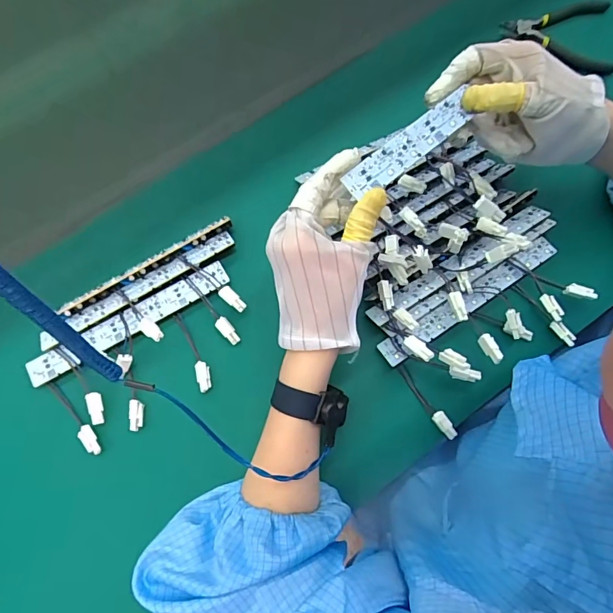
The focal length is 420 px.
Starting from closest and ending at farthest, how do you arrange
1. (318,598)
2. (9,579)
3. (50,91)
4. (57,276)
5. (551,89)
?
(318,598), (551,89), (9,579), (57,276), (50,91)

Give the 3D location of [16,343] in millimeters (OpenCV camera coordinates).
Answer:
(-260, 34, 389)

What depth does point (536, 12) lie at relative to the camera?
18.73 inches

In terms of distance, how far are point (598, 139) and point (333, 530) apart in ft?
1.167

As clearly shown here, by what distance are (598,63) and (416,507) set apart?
494mm

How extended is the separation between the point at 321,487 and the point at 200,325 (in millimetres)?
179

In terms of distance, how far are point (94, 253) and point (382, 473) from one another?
1.137ft

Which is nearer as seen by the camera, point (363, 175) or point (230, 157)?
point (363, 175)

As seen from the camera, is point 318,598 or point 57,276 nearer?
point 318,598

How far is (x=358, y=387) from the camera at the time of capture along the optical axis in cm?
37.3

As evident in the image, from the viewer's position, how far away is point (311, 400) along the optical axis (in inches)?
11.89

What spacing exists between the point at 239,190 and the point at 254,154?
1.56 inches

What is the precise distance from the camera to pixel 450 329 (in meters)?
0.376

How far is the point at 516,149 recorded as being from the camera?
327mm

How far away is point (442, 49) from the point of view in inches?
18.65

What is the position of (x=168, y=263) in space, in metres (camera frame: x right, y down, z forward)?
(-0.129, -0.040, 0.405)

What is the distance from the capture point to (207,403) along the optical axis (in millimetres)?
369

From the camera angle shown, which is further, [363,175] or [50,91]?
[50,91]

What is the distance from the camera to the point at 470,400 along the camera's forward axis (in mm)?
365

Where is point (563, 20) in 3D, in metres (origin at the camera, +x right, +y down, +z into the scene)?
(0.286, -0.316, 0.474)

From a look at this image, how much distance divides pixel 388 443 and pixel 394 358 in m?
0.075

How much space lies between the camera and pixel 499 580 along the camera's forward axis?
0.689 feet

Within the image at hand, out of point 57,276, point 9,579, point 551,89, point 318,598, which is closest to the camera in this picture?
point 318,598
